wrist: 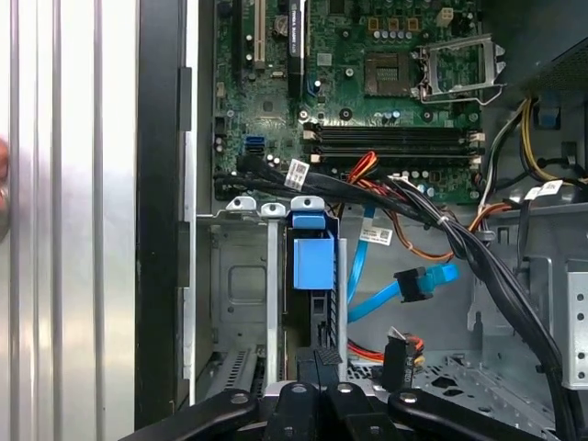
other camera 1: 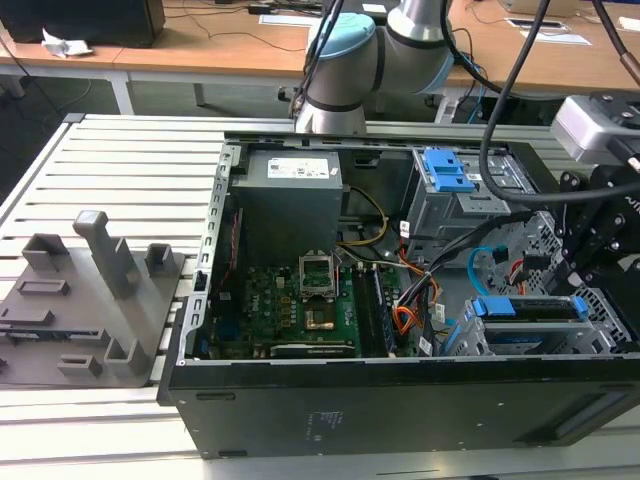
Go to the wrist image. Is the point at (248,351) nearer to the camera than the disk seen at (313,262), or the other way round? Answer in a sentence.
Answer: The disk seen at (313,262) is nearer the lens.
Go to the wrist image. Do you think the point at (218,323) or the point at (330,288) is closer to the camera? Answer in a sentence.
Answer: That would be the point at (330,288).
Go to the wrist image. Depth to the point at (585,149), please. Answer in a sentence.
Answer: The camera is 345 mm from the point at (585,149).
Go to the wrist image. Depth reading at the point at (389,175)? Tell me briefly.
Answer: Roughly 310 mm.
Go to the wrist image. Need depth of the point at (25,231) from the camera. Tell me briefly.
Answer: About 343 mm.
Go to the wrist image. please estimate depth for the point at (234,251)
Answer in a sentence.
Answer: That's 341 mm.
